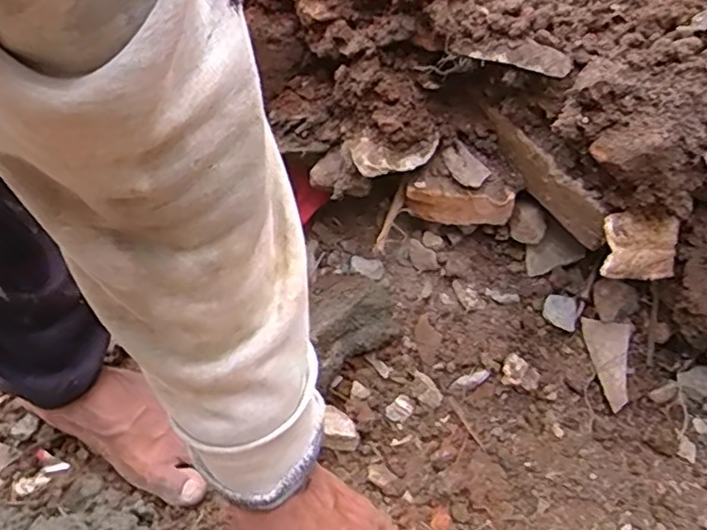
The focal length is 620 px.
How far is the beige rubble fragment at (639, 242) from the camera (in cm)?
46.9
